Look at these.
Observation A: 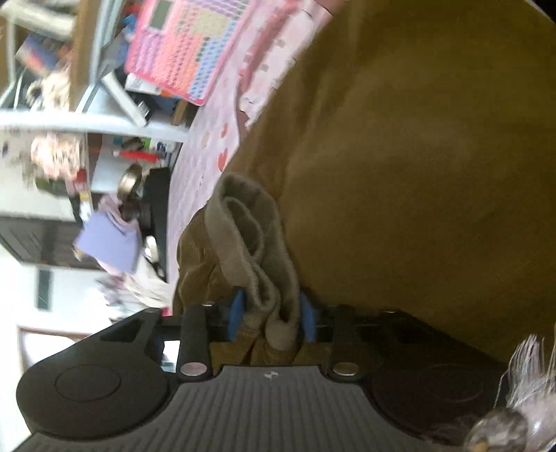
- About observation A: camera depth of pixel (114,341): 6.3 cm
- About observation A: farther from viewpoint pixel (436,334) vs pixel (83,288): pixel (83,288)
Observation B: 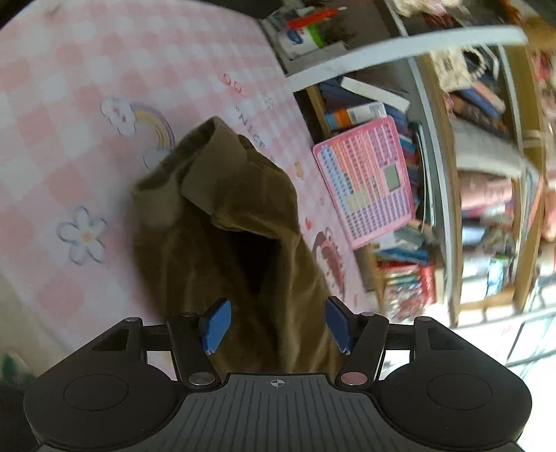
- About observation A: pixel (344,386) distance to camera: 5.2 cm
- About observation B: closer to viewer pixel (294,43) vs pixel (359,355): pixel (359,355)
